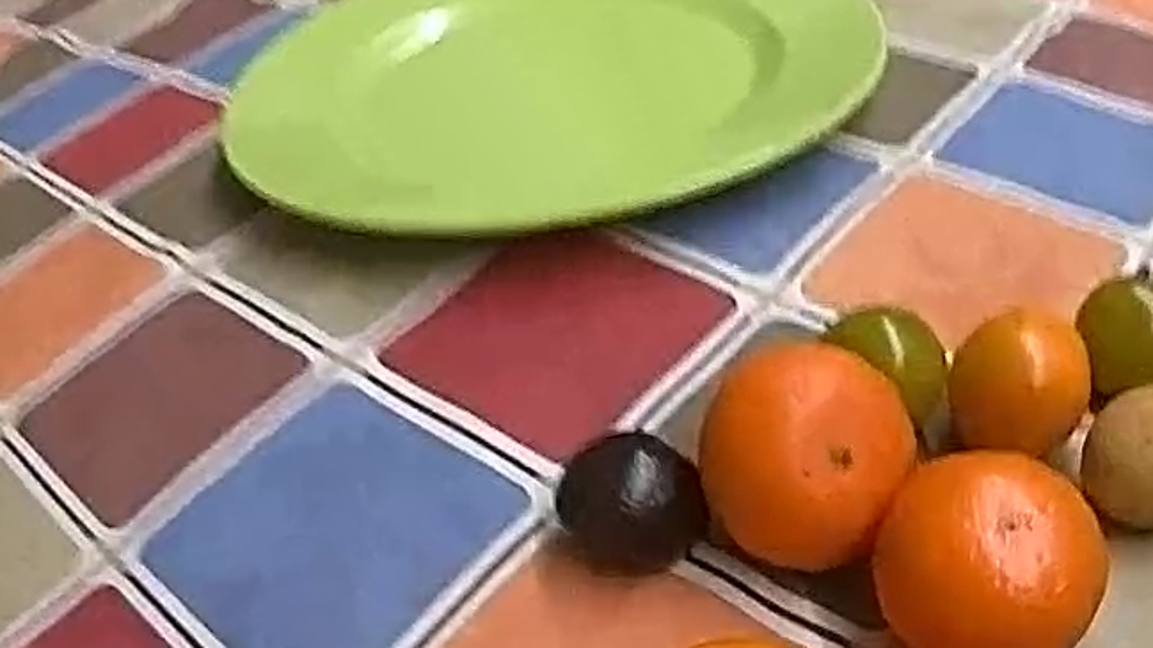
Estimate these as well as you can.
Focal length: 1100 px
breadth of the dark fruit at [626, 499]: 3 centimetres
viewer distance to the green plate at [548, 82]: 36 centimetres
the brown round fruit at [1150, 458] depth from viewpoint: 19 centimetres
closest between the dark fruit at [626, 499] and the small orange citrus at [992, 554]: the small orange citrus
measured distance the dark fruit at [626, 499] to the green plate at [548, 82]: 20 centimetres
